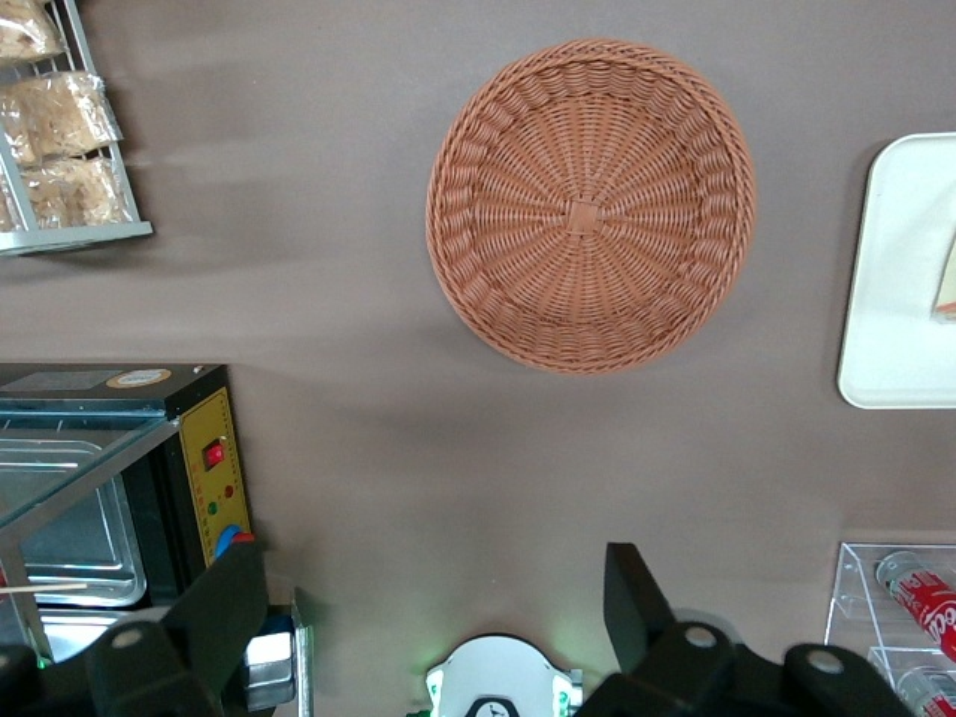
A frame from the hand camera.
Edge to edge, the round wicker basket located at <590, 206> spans twenty-nine centimetres.
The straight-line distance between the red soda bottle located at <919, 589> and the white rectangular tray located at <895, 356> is twenty-four centimetres.
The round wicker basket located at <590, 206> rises six centimetres from the table.
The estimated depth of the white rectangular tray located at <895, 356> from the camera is fifty-nine centimetres.
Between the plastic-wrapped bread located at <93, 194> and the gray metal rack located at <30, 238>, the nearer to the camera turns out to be the gray metal rack.
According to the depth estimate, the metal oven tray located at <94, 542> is sixty-one centimetres from the camera.
